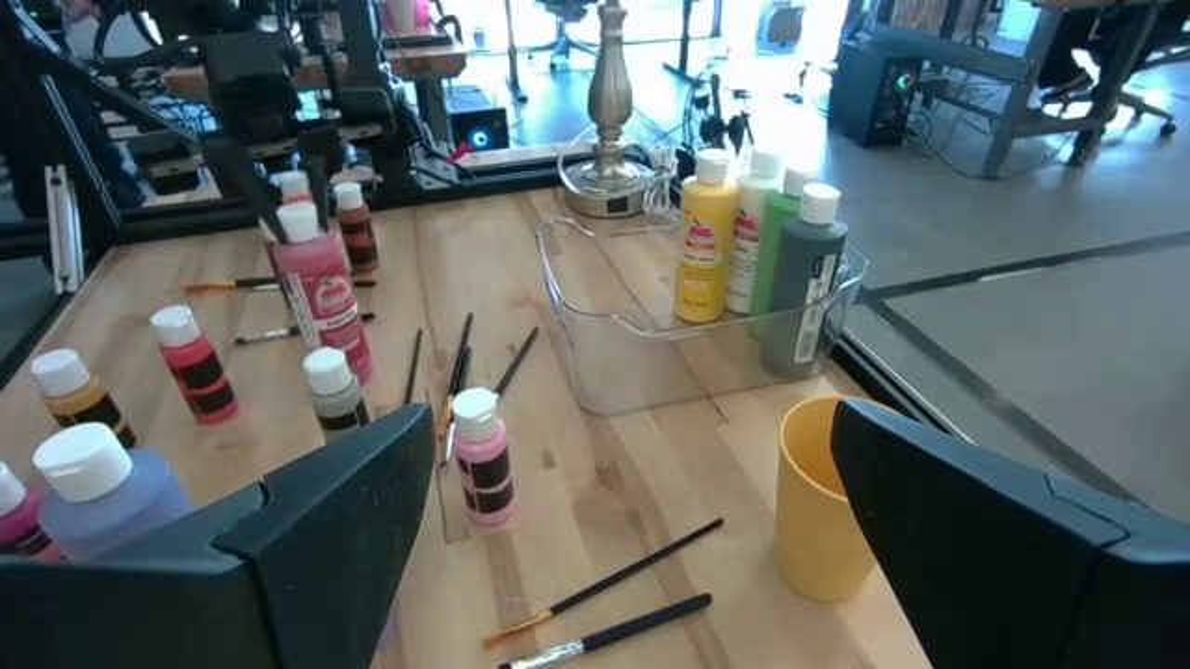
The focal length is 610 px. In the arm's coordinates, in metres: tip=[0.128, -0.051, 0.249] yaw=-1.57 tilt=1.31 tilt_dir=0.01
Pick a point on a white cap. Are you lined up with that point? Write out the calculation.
White cap: at (80, 458)
Spot straight below the gripper: below the picture
Gap right in the picture: about -0.227 m
Gap up in the picture: about 0.093 m
Picture right, in the arm's axes = (cos(yaw), sin(yaw)) = (cos(-1.57), sin(-1.57)) = (0.001, -1.000)
Picture up, in the arm's axes = (-sin(yaw), cos(yaw)) = (1.000, 0.001)
Move = gap right * picture right + gap up * picture up = -0.227 * (0.001, -1.000) + 0.093 * (1.000, 0.001) = (0.093, 0.227) m
Goal = tip + move = (0.128, -0.051) + (0.093, 0.227) = (0.221, 0.176) m
Length of the move = sqrt(0.093^2 + 0.227^2) = 0.245 m
Lined up (within 0.02 m)? 0.245 >= 0.02, so no
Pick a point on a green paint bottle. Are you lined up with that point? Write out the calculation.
Green paint bottle: at (783, 205)
Spot straight below the gripper: below the picture
Gap right in the picture: about 0.140 m
Gap up in the picture: about 0.385 m
Picture right, in the arm's axes = (cos(yaw), sin(yaw)) = (cos(-1.57), sin(-1.57)) = (0.001, -1.000)
Picture up, in the arm's axes = (-sin(yaw), cos(yaw)) = (1.000, 0.001)
Move = gap right * picture right + gap up * picture up = 0.140 * (0.001, -1.000) + 0.385 * (1.000, 0.001) = (0.385, -0.140) m
Goal = tip + move = (0.128, -0.051) + (0.385, -0.140) = (0.513, -0.191) m
Length of the move = sqrt(0.385^2 + (-0.140)^2) = 0.410 m
Lined up (within 0.02 m)? 0.410 >= 0.02, so no
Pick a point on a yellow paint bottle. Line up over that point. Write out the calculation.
Yellow paint bottle: at (709, 192)
Spot straight below the gripper: below the picture
Gap right in the picture: about 0.084 m
Gap up in the picture: about 0.414 m
Picture right, in the arm's axes = (cos(yaw), sin(yaw)) = (cos(-1.57), sin(-1.57)) = (0.001, -1.000)
Picture up, in the arm's axes = (-sin(yaw), cos(yaw)) = (1.000, 0.001)
Move = gap right * picture right + gap up * picture up = 0.084 * (0.001, -1.000) + 0.414 * (1.000, 0.001) = (0.414, -0.084) m
Goal = tip + move = (0.128, -0.051) + (0.414, -0.084) = (0.542, -0.135) m
Length of the move = sqrt(0.414^2 + (-0.084)^2) = 0.422 m
Lined up before the move (within 0.02 m)? 0.422 >= 0.02, so no
